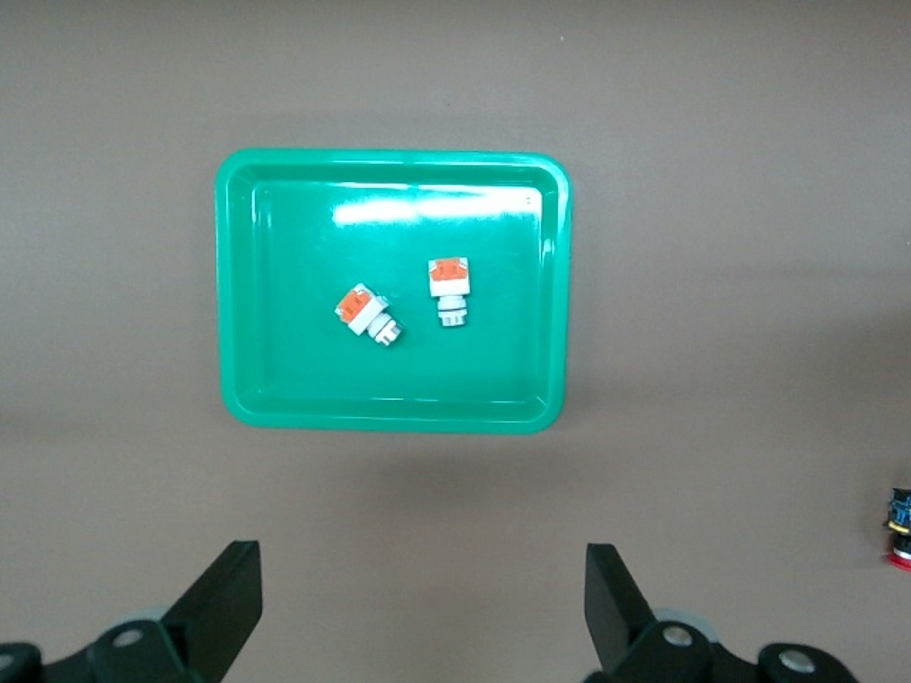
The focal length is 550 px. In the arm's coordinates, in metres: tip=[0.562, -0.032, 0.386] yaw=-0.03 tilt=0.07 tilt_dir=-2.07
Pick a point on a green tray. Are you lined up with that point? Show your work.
Green tray: pixel (315, 224)
Where the gripper would land: (461, 351)
Gap right in the image ~ -0.141 m
Gap up in the image ~ 0.129 m
Image right, in the arm's axes = (cos(yaw), sin(yaw)) = (cos(-0.03), sin(-0.03)) = (1.000, -0.030)
Image up, in the arm's axes = (-sin(yaw), cos(yaw)) = (0.030, 1.000)
Move = gap right * image right + gap up * image up = -0.141 * (1.000, -0.030) + 0.129 * (0.030, 1.000) = (-0.137, 0.133) m
Target = tip + move = (0.562, -0.032) + (-0.137, 0.133) = (0.425, 0.101) m
Distance to move = sqrt((-0.137)**2 + 0.133**2) = 0.191 m
Lined up (within 0.02 m)? 0.191 >= 0.02, so no
